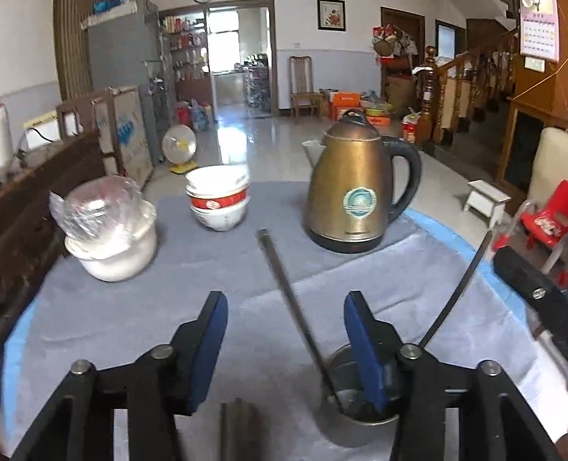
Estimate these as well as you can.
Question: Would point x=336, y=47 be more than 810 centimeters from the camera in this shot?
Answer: no

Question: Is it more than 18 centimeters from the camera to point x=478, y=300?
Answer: yes

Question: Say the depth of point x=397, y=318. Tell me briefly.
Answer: About 36.3 centimeters.

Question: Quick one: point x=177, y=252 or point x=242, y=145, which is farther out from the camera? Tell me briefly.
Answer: Point x=242, y=145, I'd say.

